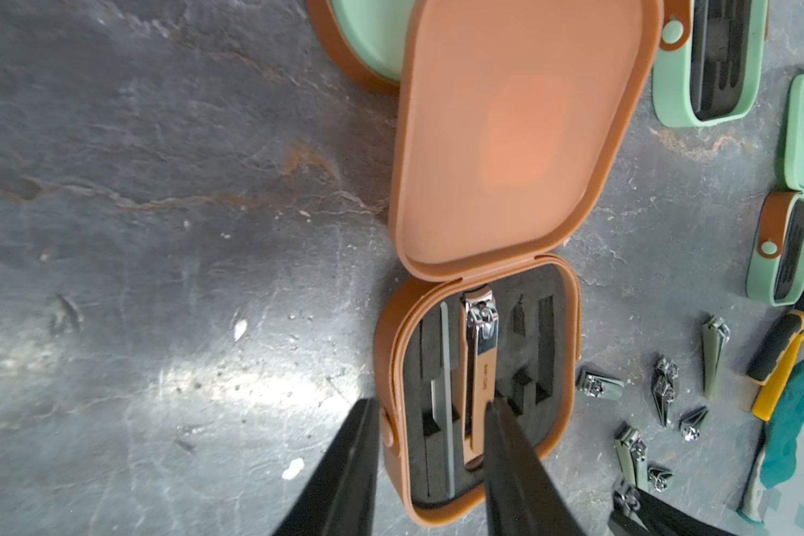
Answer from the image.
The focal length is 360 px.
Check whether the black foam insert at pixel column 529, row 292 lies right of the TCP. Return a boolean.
true

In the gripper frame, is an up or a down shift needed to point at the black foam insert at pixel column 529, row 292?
down

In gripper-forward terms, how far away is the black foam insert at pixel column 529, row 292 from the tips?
7.9 cm

